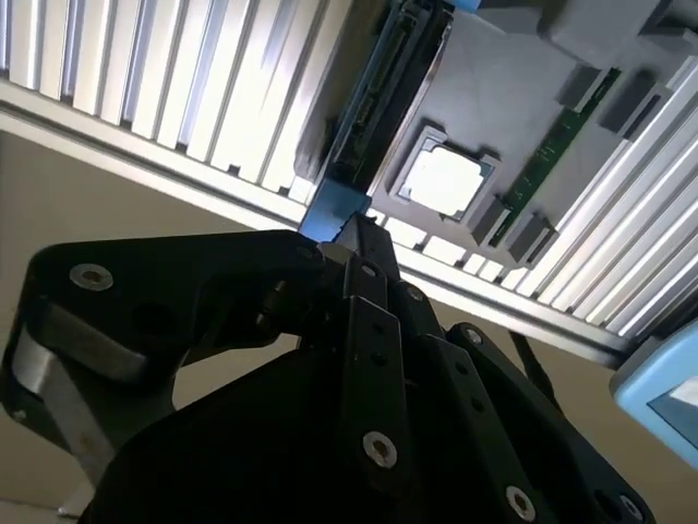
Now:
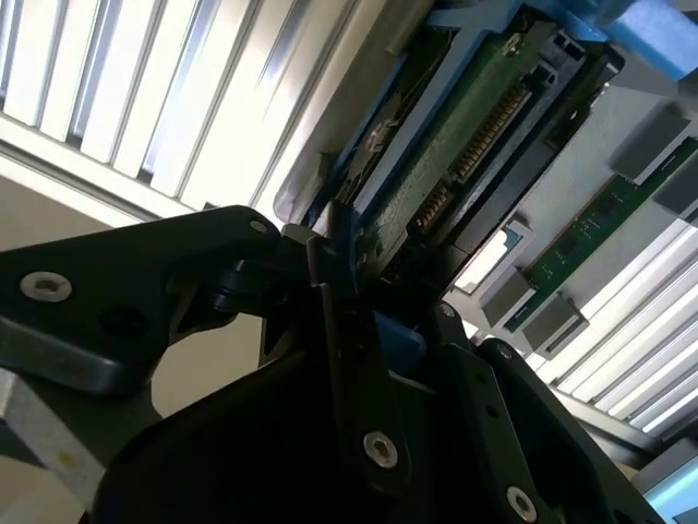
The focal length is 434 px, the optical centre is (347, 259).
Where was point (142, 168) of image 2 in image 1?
[178, 141]
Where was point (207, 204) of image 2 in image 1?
[231, 166]
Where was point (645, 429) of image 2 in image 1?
[620, 333]
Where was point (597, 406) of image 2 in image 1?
[574, 314]
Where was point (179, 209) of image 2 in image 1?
[209, 171]
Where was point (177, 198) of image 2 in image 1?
[207, 162]
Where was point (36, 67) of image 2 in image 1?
[95, 67]
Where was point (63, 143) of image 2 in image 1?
[118, 126]
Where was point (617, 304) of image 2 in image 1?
[578, 218]
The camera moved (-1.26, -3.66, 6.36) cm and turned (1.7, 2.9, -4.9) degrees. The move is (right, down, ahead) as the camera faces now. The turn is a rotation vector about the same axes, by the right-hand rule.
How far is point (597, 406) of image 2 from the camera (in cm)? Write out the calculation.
Same point in image 1: (574, 314)
Lens distortion: small
Without the rotation = (574, 314) rotated by (-1.7, -2.9, 4.9) degrees = (542, 344)
Parallax in y = 344 - 406 = -62 px
Pixels from centre = 344 - 259 = 85 px
Depth = (focal length * move down - pixels from centre * move ahead) / parallax = (434 * (-3.66) - 85 * 6.36) / (-62) = (-1588.44 - 540.6) / (-62) = -2129.04 / (-62) = 34.3 cm
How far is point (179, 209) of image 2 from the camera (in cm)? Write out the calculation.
Same point in image 1: (209, 171)
Lens distortion: small
Without the rotation = (209, 171) rotated by (-1.7, -2.9, 4.9) degrees = (193, 170)
Parallax in y = 170 - 209 = -39 px
Pixels from centre = 170 - 259 = -89 px
Depth = (focal length * move down - pixels from centre * move ahead) / parallax = (434 * (-3.66) - (-89) * 6.36) / (-39) = (-1588.44 - (-566.04)) / (-39) = -1022.4 / (-39) = 26.2 cm
